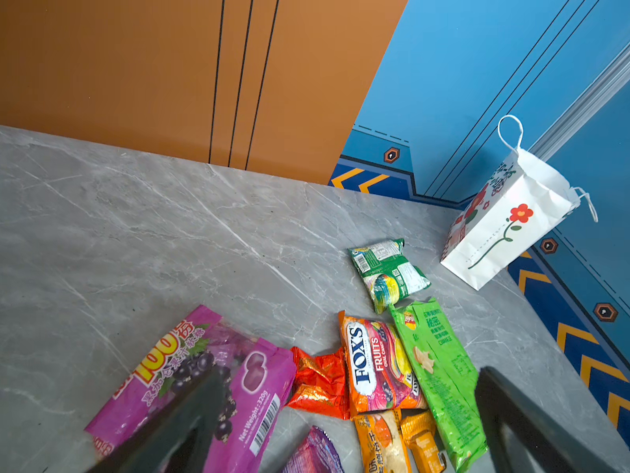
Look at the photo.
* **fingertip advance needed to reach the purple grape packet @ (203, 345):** 14.0 centimeters.
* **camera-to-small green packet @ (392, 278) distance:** 51.7 centimeters.
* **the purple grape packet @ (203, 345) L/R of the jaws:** Left.
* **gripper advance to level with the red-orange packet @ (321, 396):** 15.2 centimeters.
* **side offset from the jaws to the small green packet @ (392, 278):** Right by 8.7 centimeters.
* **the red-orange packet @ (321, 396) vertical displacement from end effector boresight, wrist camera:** Down by 23.8 centimeters.
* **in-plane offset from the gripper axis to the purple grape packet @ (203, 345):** Left by 15.2 centimeters / down by 13.8 centimeters.
